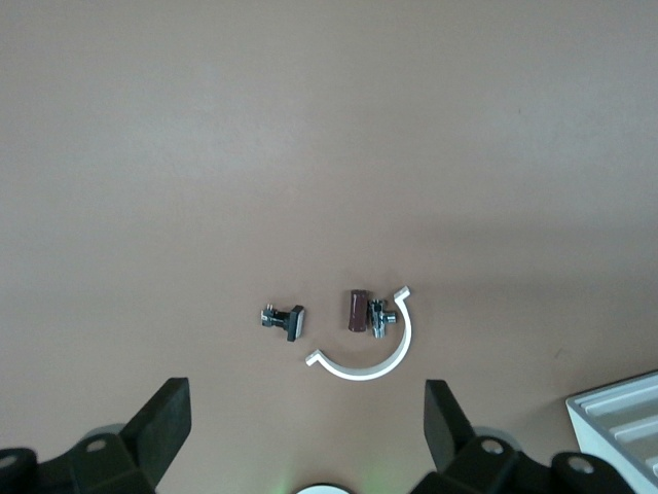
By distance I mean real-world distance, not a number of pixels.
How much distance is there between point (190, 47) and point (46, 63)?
21.3cm

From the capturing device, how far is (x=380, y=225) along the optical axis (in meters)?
0.605

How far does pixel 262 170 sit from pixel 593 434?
0.618 meters

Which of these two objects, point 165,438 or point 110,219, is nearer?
point 165,438

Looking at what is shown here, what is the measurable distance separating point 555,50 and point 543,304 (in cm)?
37.1

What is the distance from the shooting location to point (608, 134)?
57.3cm

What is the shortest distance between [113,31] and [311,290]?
0.472m

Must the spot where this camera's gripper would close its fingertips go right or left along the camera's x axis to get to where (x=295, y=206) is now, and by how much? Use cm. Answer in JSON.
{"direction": "left", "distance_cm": 4.5}

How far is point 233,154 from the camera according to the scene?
0.591 meters

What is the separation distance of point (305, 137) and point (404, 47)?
186 millimetres

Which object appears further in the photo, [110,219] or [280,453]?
[280,453]

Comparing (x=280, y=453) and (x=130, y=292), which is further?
(x=280, y=453)

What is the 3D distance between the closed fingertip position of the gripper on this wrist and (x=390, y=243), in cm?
46.3

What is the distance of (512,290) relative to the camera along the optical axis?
619mm

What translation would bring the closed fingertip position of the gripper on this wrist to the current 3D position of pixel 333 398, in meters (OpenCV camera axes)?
(0.013, 0.182, 0.495)

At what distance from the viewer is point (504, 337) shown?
0.633m

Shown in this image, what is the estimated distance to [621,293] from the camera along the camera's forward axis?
2.023ft

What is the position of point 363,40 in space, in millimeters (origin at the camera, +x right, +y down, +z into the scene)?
(44, -296, 557)

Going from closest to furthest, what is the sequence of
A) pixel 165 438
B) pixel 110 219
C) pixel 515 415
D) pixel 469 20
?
pixel 165 438 < pixel 469 20 < pixel 110 219 < pixel 515 415

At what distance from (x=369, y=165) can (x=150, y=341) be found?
17.71 inches

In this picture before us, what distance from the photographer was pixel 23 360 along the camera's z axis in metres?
0.660

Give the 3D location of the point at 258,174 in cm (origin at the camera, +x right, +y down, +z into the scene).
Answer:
(-11.0, -11.5, 59.5)

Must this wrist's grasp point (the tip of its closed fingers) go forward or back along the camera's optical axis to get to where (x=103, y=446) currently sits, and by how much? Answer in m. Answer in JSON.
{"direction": "back", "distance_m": 0.058}

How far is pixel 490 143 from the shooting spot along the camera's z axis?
0.579 metres

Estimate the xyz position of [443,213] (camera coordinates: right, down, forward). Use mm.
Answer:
(168, -57, 600)

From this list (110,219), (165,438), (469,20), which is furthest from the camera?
(110,219)

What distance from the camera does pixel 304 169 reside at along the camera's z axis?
0.592m
